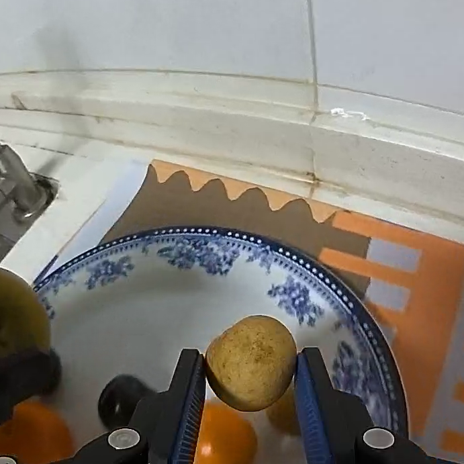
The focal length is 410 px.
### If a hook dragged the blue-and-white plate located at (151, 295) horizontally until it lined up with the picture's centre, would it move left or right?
right

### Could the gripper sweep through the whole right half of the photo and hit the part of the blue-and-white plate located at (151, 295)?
no

